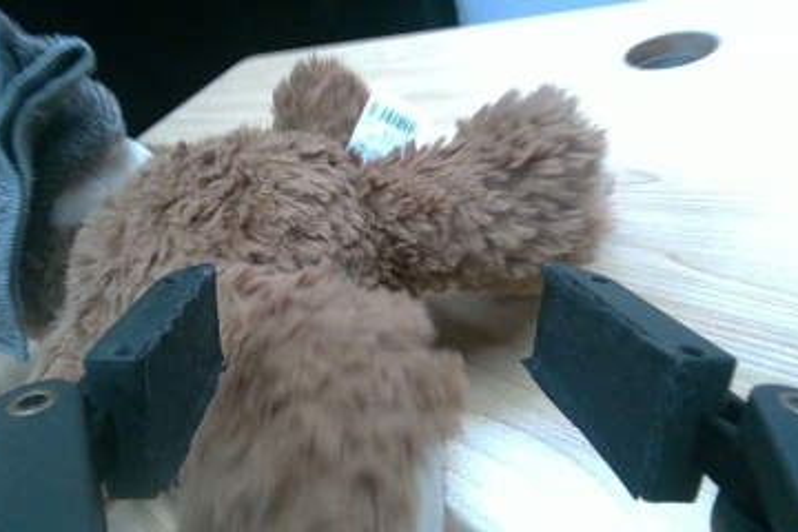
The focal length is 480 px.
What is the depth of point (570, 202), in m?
0.170
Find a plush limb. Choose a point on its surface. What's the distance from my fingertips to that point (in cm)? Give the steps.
Where the fingertips would meet: at (374, 293), depth ≈ 11.2 cm
Plush limb: at (484, 202), depth ≈ 17.1 cm
Ahead = object depth - fingertip depth = 17.1 - 11.2 = 5.9 cm
Right of the fingertips ≈ 4.4 cm
Down from the fingertips ≈ -2.9 cm
Distance = √(ahead² + right² + down²) = √(5.9² + 4.4² + (-2.9)²) = 7.9 cm
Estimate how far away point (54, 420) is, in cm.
6.2
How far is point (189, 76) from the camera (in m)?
1.213
